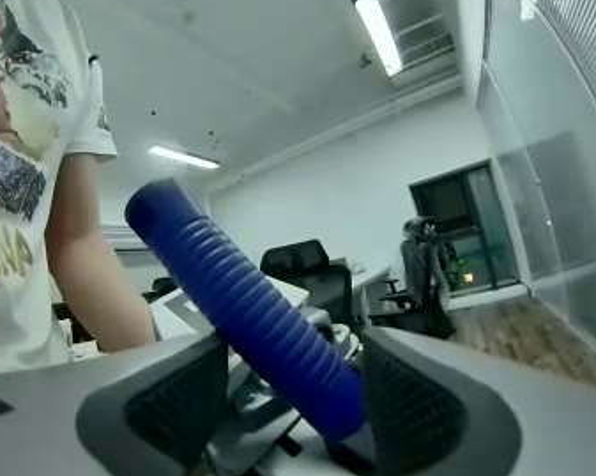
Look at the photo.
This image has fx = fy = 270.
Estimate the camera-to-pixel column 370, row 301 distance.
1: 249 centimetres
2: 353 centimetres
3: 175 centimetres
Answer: 2
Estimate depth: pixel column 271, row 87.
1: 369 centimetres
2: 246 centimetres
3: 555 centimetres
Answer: 1
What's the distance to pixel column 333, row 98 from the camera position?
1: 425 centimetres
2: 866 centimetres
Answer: 1
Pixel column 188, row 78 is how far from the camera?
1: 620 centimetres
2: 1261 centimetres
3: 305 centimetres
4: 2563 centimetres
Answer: 3
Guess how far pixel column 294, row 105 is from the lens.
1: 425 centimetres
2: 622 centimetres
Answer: 1
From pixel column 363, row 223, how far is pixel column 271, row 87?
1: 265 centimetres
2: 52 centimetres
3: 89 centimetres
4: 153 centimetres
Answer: 1
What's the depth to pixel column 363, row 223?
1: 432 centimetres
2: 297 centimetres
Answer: 1
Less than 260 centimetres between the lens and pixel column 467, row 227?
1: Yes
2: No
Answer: 2
